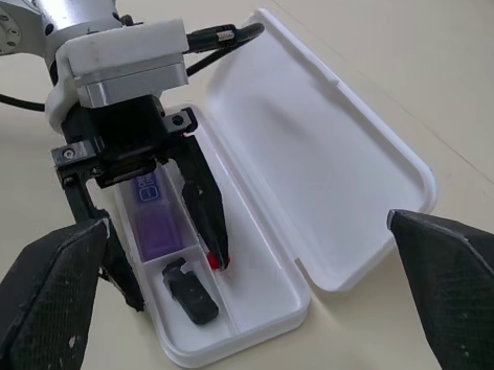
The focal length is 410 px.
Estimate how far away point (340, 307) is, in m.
0.240
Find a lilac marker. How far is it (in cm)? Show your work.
Position in the image: (158, 234)
Edges: (135, 221), (171, 209)
Apparent size = √((171 - 135)² + (221 - 209)²) = 38 px
Physical size ≈ 2.4 cm
Distance = focal length · physical size / apparent size = 410 · 2.4 / 38 = 25.9 cm
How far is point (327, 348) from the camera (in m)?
0.226
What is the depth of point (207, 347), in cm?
22.1
